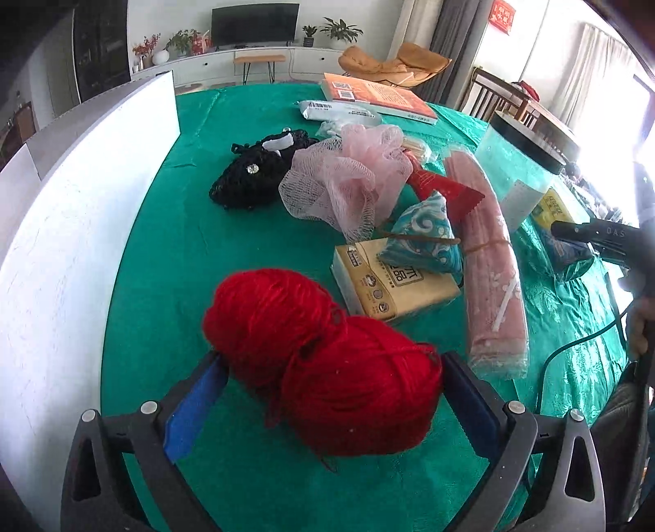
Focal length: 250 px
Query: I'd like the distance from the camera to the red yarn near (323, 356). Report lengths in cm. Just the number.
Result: 8.9
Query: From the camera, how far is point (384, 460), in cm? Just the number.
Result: 11.3
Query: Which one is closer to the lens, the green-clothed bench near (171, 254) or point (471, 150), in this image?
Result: green-clothed bench near (171, 254)
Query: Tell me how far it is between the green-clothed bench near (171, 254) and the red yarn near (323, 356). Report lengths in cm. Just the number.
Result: 14.4
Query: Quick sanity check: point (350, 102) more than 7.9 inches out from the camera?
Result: yes
